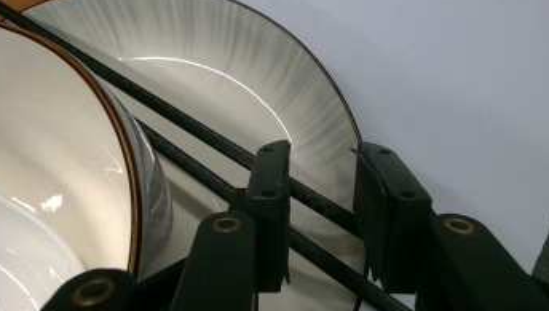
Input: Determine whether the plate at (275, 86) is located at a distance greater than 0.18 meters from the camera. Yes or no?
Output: No
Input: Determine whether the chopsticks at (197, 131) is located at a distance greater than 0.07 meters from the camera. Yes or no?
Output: Yes
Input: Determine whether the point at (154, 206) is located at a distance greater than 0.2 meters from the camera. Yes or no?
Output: No
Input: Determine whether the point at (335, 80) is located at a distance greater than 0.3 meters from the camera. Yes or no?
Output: No
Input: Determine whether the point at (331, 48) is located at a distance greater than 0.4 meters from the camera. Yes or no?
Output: No
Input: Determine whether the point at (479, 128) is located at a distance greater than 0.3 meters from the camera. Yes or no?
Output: No
